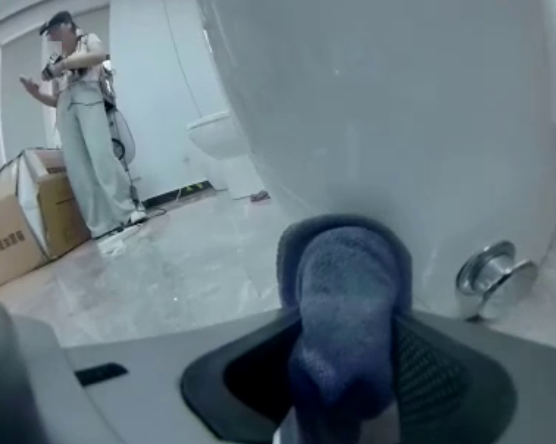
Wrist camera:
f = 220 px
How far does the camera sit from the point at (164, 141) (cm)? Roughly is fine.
228
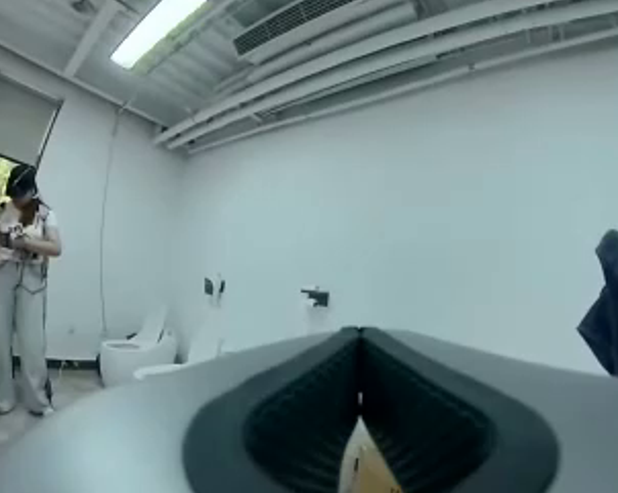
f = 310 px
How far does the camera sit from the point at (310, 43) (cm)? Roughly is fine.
170
